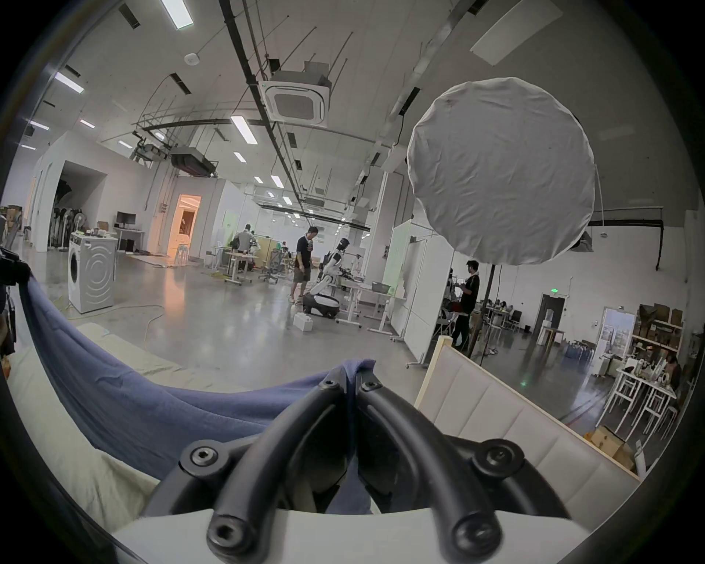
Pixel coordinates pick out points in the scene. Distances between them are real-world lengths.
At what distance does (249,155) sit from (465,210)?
24.300ft

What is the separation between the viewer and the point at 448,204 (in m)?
0.82

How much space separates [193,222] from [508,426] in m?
7.91

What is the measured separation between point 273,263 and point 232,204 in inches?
106.65

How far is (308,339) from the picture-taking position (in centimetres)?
269.3

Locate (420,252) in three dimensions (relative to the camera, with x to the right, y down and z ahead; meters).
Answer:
(1.162, -0.515, 3.415)

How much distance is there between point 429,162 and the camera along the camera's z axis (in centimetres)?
75.4

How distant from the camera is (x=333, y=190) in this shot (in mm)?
7167

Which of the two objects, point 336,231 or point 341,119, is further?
point 336,231

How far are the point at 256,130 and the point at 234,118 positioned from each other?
96.4 centimetres

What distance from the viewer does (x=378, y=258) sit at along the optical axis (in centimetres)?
564.5

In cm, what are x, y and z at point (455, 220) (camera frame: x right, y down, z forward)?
(46.5, -27.9, 85.1)

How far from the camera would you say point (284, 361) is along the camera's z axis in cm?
195.8

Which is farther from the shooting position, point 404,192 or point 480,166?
point 404,192

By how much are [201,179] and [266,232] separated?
308.5 cm

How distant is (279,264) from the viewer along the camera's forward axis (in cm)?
621.1

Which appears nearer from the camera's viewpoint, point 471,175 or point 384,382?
point 471,175

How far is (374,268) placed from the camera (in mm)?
5621

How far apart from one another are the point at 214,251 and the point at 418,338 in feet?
20.61

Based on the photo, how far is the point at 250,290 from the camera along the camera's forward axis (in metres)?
4.43

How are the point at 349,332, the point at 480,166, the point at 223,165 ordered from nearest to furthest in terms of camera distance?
the point at 480,166 < the point at 349,332 < the point at 223,165

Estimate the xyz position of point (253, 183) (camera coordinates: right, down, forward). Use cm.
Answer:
(-366.3, -364.8, 662.3)

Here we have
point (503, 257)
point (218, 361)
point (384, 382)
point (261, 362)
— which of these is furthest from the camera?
point (384, 382)
